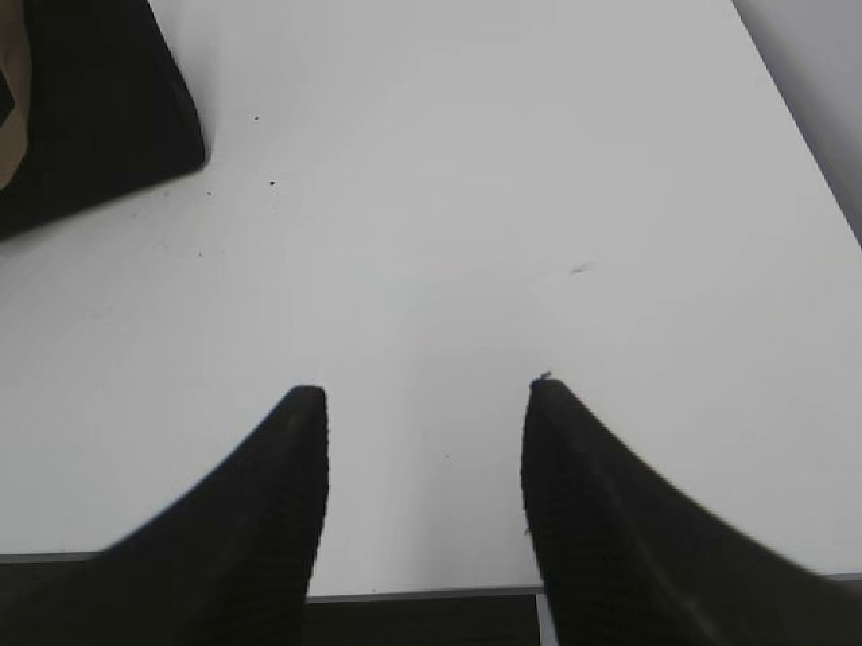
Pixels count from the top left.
Does reaching the bag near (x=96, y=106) mean moving the hand left or right? Reply in plain English.
I'm going with left.
Give the along-axis distance from the fingertip plane to the bag. Reply in plain English.
I'd say 27.1 centimeters.
What up/down adjustment of the end effector, in its own frame, centers it on the bag? Reply in plain English.
1.9 centimeters up in the wrist view.
